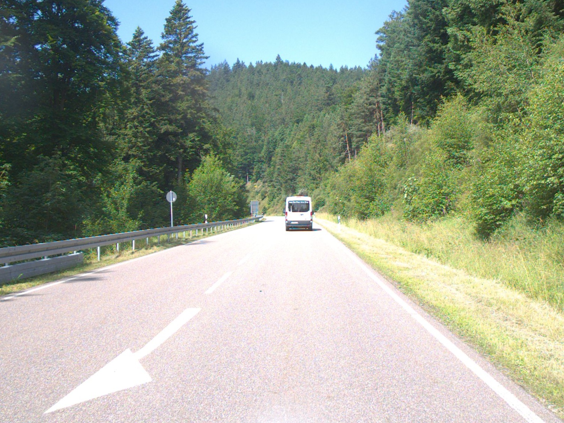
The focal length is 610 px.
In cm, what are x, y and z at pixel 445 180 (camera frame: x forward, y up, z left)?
(2790, 136, -760)

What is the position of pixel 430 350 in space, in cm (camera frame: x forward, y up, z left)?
(665, -147, -164)

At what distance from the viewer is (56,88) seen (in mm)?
43488

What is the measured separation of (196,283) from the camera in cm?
1315

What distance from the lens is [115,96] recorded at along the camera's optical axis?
4154cm

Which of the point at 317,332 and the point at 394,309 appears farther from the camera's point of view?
the point at 394,309

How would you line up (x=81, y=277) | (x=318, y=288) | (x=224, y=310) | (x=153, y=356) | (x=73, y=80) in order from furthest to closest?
(x=73, y=80), (x=81, y=277), (x=318, y=288), (x=224, y=310), (x=153, y=356)

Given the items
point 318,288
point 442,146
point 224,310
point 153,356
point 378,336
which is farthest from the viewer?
point 442,146

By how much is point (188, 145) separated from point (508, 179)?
62893 millimetres

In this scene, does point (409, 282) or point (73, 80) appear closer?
point (409, 282)

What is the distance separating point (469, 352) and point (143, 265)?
1269 centimetres

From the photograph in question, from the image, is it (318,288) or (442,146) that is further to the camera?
(442,146)

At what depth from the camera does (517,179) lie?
59.7ft

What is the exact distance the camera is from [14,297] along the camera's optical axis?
11.2 meters

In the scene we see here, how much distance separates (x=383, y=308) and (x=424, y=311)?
643 mm

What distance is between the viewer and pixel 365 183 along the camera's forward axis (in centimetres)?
4870

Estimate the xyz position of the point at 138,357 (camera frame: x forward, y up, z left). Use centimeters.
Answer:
(646, -147, 151)

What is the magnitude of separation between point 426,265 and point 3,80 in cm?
3387

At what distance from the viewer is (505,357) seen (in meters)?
6.47

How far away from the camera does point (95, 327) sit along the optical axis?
8.21 m

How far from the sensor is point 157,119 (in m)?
74.9

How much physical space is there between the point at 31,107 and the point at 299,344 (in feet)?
129

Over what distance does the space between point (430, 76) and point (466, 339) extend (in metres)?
53.7
